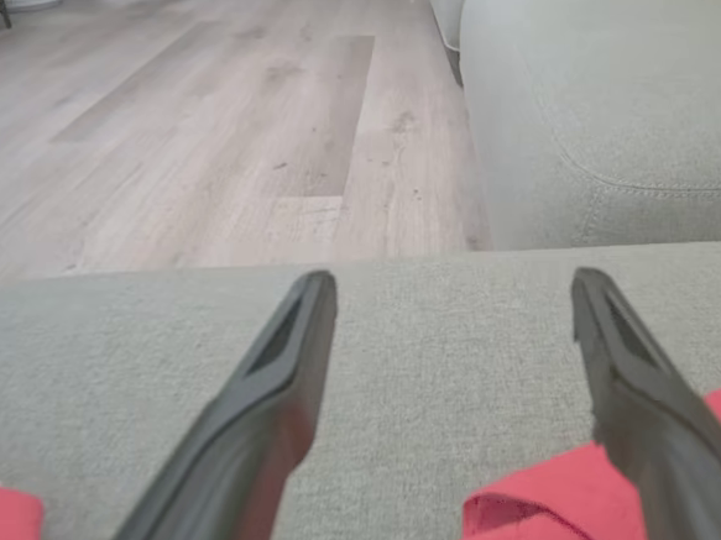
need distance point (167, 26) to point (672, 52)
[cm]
218.0 centimetres

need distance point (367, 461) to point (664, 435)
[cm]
16.6 centimetres

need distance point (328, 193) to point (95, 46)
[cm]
148.2 centimetres

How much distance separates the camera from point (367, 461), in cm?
22.6 centimetres

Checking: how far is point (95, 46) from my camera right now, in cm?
222.1 centimetres

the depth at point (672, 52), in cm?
64.2 centimetres

